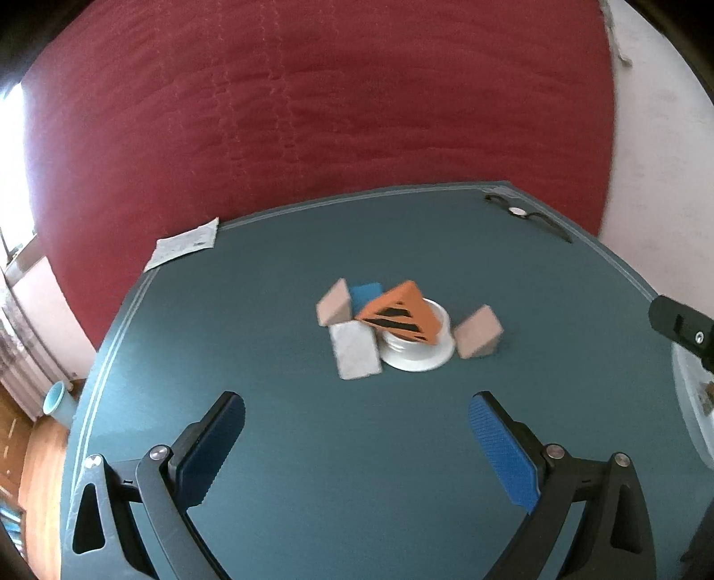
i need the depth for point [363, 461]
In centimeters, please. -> 15.2 cm
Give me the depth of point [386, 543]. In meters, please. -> 0.113 m
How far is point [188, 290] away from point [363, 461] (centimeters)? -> 30.0 cm
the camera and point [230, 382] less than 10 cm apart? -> no
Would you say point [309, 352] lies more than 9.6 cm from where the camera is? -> yes
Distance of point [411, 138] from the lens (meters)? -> 0.440 m
